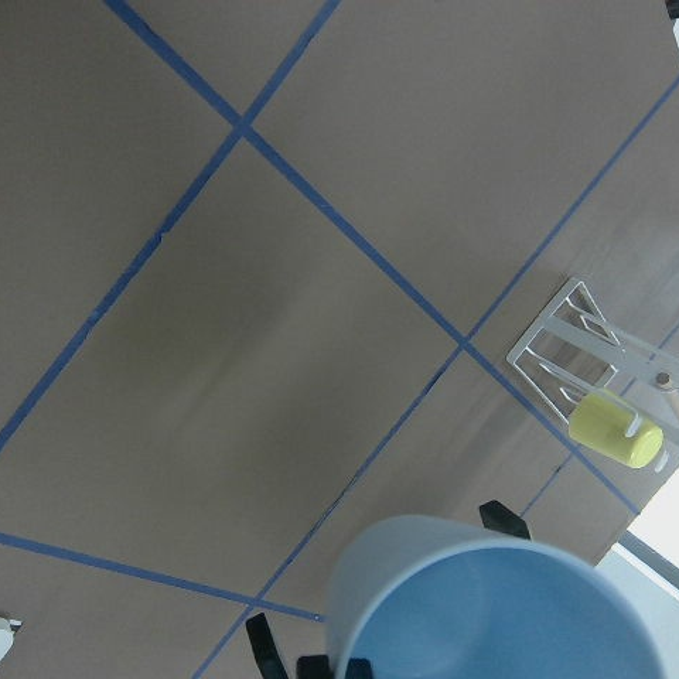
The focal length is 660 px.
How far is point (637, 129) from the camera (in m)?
0.748
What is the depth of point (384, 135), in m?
0.575
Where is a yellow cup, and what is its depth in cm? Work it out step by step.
Position in the image: (600, 423)
Edges: (601, 452), (629, 411)
Span in pixels = √((629 - 601)² + (452 - 411)²) = 50 px
Real span ≈ 6.1 cm
Depth = focal length · real span / span in pixels = 660 · 6.1 / 50 = 80.5 cm
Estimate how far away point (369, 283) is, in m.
0.646
